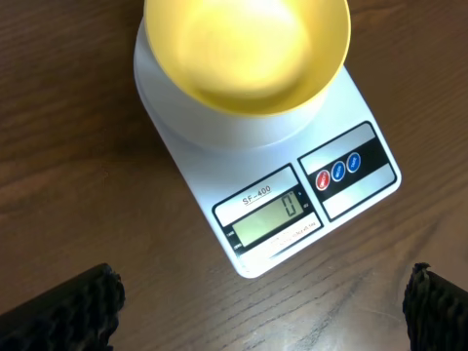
### Should the end effector go left or right so it's aligned with the scale at 286,174?
Right

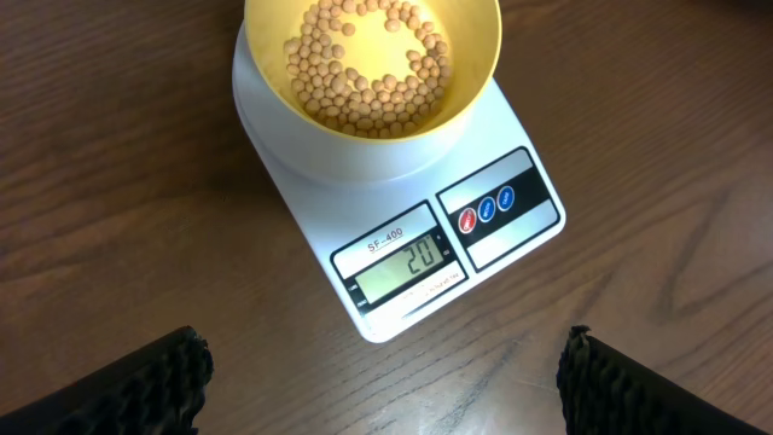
### Should the end effector go left or right so it's aligned with the white scale at 412,236?
Right

